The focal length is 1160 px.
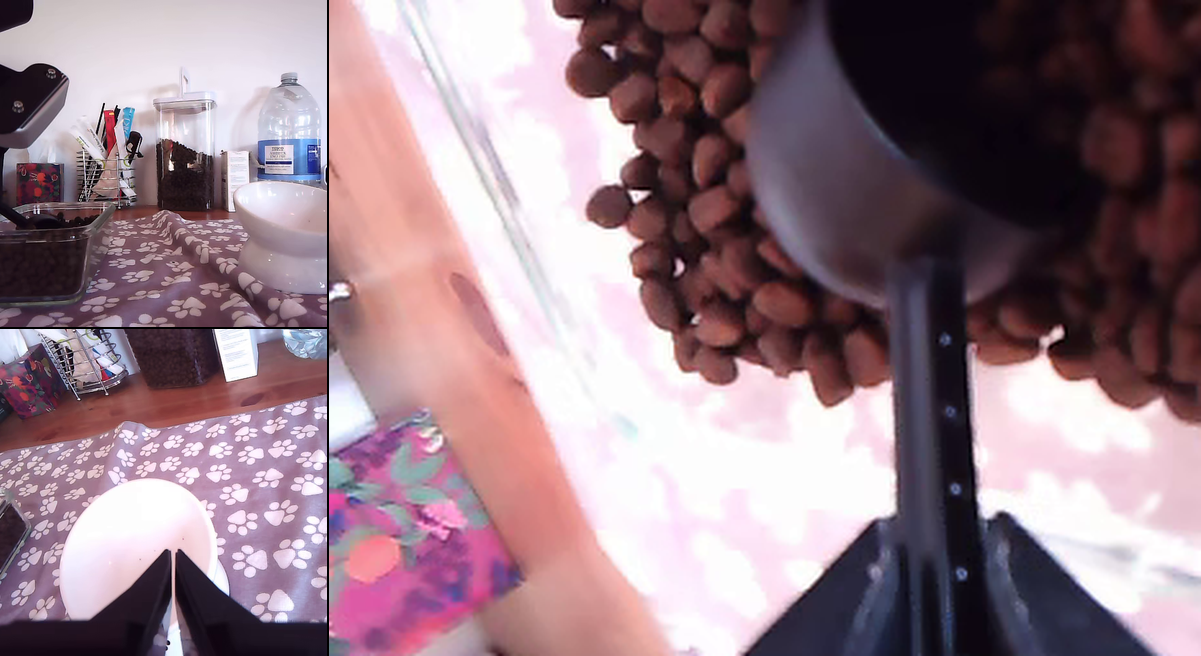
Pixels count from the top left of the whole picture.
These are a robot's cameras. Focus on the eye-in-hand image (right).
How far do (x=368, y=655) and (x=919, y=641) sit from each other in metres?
0.49

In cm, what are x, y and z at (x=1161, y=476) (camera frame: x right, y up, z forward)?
(7.2, -2.7, 20.6)

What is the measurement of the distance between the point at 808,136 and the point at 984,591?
0.191 feet

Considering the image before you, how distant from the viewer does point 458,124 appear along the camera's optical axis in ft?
1.22

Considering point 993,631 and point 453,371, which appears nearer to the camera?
point 993,631

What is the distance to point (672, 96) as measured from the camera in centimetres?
20.2

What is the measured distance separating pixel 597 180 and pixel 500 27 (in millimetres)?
49

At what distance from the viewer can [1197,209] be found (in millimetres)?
129

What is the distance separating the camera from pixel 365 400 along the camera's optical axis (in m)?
0.65

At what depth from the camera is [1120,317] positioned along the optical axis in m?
0.14

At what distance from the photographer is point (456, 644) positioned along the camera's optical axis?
0.69 metres

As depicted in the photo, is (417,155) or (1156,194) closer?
(1156,194)

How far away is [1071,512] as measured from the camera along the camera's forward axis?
23.1 cm

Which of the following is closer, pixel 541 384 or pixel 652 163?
pixel 652 163

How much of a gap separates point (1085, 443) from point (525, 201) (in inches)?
8.07

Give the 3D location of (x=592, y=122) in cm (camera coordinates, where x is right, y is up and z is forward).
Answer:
(-4.4, 5.3, 30.7)

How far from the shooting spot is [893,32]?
149 mm

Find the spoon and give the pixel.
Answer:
[901,155]
